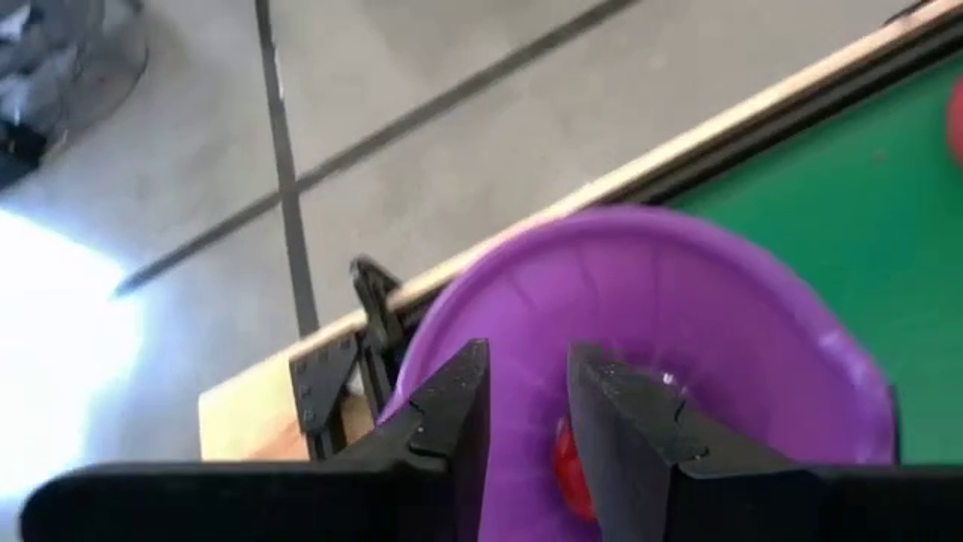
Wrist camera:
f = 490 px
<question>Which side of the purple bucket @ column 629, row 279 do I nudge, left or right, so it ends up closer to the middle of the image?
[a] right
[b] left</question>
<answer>a</answer>
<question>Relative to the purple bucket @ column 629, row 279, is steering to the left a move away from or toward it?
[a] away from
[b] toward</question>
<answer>a</answer>
